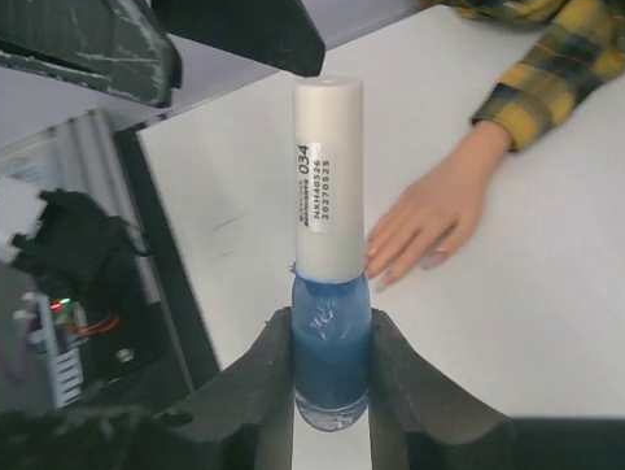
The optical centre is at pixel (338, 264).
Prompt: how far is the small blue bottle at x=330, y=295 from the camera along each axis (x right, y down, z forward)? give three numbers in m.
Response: (-0.002, 0.007, 0.115)

